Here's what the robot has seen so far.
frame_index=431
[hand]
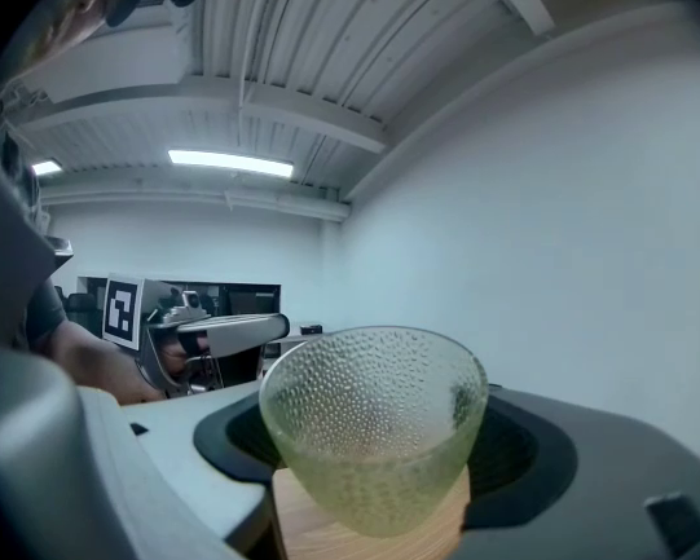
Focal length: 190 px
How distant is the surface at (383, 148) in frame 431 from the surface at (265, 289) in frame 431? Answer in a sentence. Taking depth into account, the surface at (265, 289) in frame 431 and the surface at (383, 148) in frame 431 are 2.48 metres apart.
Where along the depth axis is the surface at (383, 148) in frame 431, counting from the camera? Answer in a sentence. Along the camera's viewing axis, the surface at (383, 148) in frame 431 is 1.60 metres out.
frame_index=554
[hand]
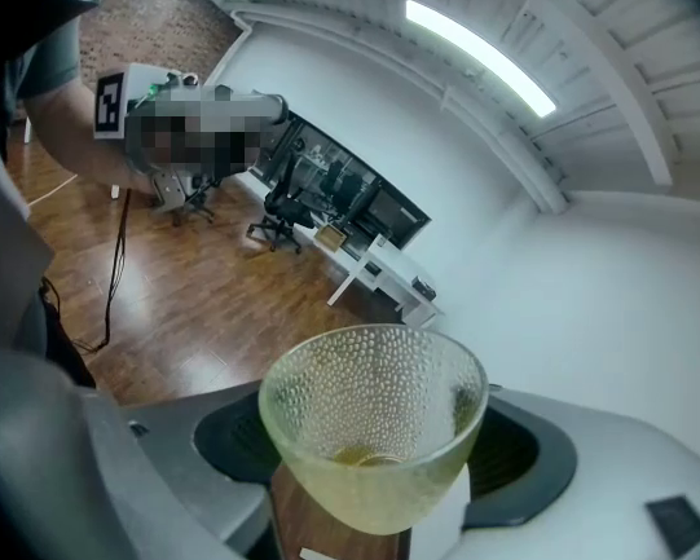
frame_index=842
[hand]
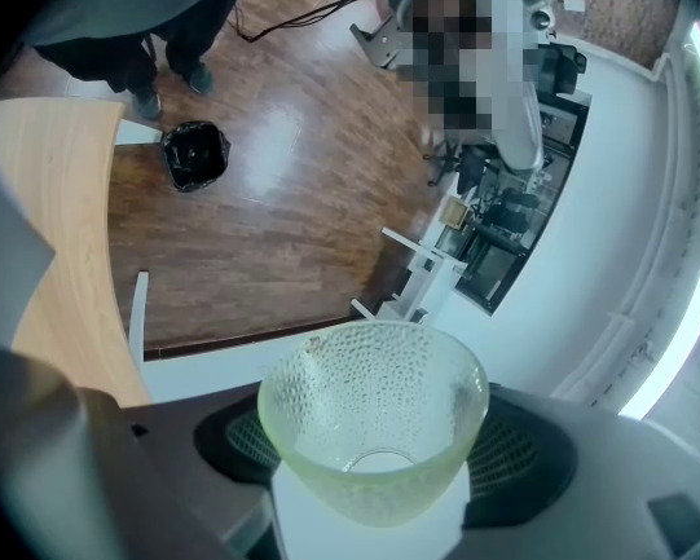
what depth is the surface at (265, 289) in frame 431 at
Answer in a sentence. The distance from the camera to the surface at (265, 289) in frame 431 comes out to 2.95 metres.
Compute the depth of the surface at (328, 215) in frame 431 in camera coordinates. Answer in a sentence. Along the camera's viewing axis, the surface at (328, 215) in frame 431 is 2.55 metres out.
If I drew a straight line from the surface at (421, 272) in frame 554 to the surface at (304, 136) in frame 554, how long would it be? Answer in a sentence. The 3D distance between the surface at (421, 272) in frame 554 and the surface at (304, 136) in frame 554 comes to 2.53 metres.
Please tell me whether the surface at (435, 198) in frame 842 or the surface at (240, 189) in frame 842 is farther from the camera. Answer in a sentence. Given the surface at (435, 198) in frame 842 and the surface at (240, 189) in frame 842, the farther one from the lens is the surface at (435, 198) in frame 842.
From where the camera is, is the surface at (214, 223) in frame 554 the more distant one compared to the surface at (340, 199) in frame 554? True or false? False.
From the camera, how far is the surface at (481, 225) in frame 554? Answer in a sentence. The depth of the surface at (481, 225) in frame 554 is 2.01 metres.
